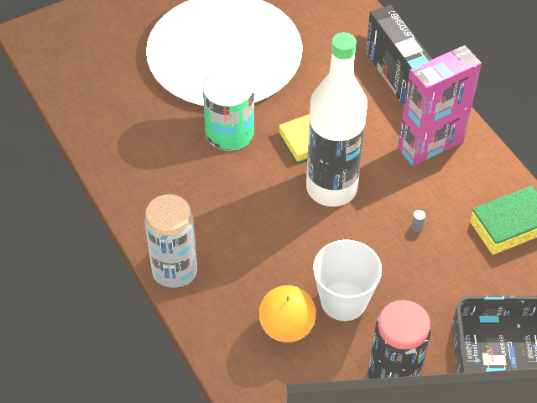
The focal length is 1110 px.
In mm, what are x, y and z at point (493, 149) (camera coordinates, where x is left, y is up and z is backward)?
(-339, 78, -1672)

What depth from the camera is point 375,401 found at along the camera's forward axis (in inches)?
35.99

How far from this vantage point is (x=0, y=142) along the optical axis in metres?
2.564

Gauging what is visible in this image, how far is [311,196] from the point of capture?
161.6 centimetres

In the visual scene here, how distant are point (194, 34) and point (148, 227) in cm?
48.3

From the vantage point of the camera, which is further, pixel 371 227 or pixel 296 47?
pixel 296 47

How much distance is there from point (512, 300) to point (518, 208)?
0.159m

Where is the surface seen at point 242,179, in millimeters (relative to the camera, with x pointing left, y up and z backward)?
(38, 33, -1638)

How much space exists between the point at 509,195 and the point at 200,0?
0.614 meters

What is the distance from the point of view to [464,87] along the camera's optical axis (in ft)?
5.131

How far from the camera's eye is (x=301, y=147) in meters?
1.642

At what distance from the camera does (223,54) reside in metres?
1.779

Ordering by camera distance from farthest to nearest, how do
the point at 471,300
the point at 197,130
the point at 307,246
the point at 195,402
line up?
1. the point at 195,402
2. the point at 197,130
3. the point at 307,246
4. the point at 471,300

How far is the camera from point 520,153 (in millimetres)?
2552

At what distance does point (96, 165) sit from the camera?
1.651 m

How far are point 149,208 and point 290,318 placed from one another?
23.0 cm

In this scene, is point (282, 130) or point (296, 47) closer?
point (282, 130)

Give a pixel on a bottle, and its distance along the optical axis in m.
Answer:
(336, 128), 1.468 m
